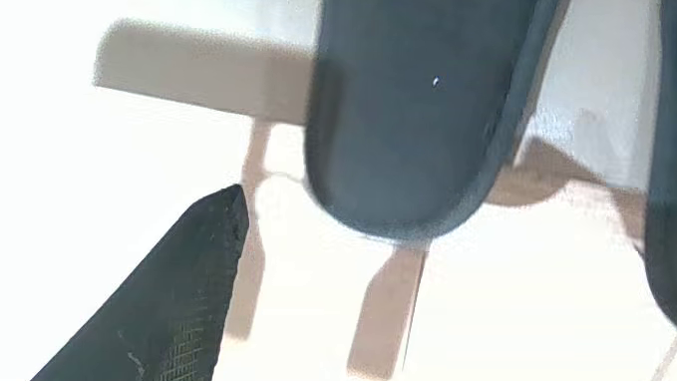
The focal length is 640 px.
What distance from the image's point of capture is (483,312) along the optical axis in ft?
1.001

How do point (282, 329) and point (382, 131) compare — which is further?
point (282, 329)

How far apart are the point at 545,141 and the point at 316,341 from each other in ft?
0.583

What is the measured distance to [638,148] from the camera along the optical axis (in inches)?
8.07

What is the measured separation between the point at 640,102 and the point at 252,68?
0.146m

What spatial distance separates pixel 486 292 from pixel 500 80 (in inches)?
4.76

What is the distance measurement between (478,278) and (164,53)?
170 mm

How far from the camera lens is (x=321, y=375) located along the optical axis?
34.1 cm

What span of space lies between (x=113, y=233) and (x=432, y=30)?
0.238m

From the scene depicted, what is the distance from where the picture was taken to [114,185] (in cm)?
38.7

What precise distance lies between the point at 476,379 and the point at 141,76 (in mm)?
204

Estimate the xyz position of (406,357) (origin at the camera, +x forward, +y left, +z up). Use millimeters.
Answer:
(322, -35, -85)

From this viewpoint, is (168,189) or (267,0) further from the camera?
(168,189)

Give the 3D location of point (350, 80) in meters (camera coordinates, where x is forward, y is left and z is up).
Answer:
(0.245, -0.006, 0.041)

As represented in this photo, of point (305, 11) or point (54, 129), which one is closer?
point (305, 11)

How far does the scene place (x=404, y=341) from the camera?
1.056 ft

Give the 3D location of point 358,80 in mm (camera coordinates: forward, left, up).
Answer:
(244, -9, 41)

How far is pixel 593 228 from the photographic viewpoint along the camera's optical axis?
28.1 centimetres

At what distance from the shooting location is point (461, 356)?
1.018 feet

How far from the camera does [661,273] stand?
185mm

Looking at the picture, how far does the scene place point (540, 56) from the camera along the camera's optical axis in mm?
217
